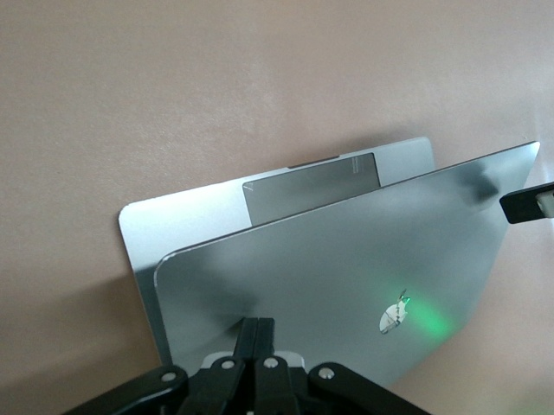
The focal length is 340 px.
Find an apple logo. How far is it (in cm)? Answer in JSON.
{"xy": [396, 316], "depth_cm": 26.2}
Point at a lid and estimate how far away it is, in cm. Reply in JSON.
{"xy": [346, 260], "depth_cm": 20.3}
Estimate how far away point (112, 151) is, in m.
0.204
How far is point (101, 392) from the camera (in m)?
0.197
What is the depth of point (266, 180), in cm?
25.2
